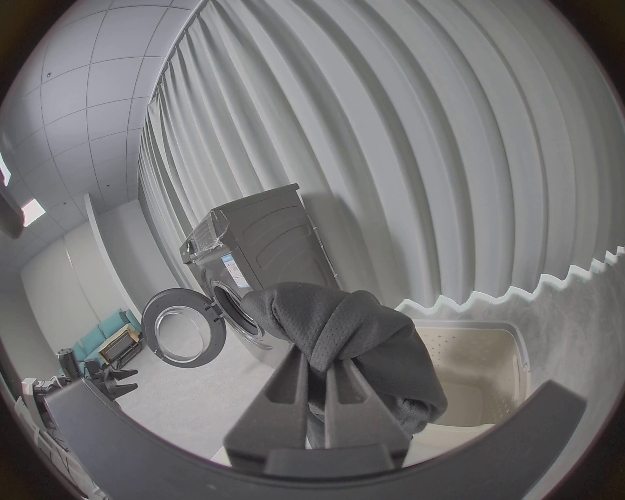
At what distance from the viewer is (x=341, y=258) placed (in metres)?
0.922

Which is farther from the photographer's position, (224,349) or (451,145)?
(224,349)

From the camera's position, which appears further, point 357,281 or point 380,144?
point 357,281

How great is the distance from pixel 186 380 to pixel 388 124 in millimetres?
2052

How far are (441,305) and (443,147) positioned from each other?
773mm

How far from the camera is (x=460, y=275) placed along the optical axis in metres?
0.650

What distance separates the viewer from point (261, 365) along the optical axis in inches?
35.91

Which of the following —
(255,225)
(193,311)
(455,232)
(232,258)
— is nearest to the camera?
(232,258)

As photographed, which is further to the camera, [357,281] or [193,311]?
[357,281]

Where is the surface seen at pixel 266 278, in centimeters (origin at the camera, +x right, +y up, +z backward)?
(-14.3, -8.8, -50.1)

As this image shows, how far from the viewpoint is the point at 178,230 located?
1615mm

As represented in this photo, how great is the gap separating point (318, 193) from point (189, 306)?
868mm

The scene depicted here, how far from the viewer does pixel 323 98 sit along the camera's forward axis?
605 millimetres

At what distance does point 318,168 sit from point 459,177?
64.1 centimetres

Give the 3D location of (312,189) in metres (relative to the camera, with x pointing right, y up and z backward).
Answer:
(-0.006, 0.301, -0.825)

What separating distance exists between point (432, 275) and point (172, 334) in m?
1.372

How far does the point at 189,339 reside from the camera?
0.708 metres

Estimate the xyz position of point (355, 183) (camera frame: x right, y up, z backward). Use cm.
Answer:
(19.0, 29.9, -72.3)

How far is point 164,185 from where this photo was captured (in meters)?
1.414

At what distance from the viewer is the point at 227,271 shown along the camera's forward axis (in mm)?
496

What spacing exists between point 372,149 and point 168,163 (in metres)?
1.910

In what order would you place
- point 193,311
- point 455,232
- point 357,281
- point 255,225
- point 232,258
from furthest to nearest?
point 357,281
point 193,311
point 455,232
point 255,225
point 232,258

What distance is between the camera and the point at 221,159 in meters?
1.029
